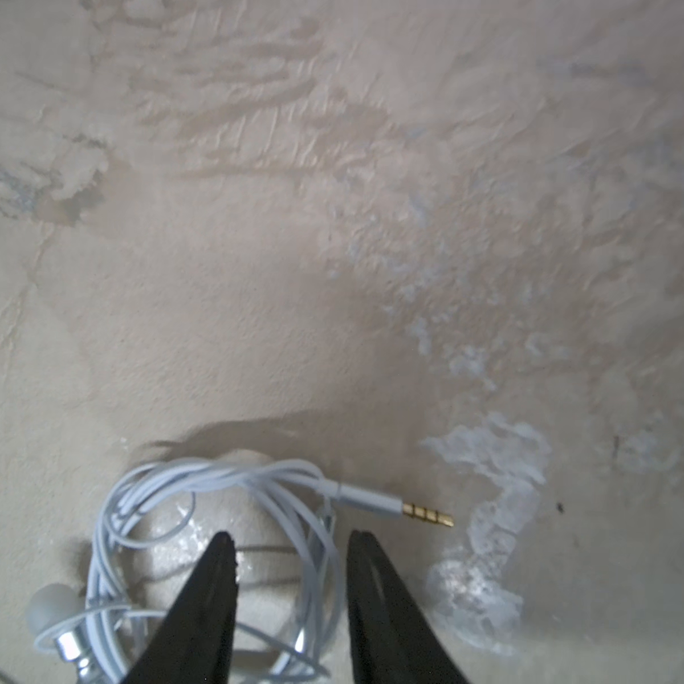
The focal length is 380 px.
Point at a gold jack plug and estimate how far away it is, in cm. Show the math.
Pixel: (426, 513)
Opposite edges: (402, 507), (453, 523)
Apparent size = √((453 − 402)² + (523 − 507)²) = 53 px
True size ≈ 1.4 cm
Distance = focal length × true size ÷ apparent size = 380 × 1.4 ÷ 53 = 10.0 cm
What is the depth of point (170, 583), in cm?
11.8
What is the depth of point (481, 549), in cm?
10.5
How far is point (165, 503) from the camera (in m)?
0.117
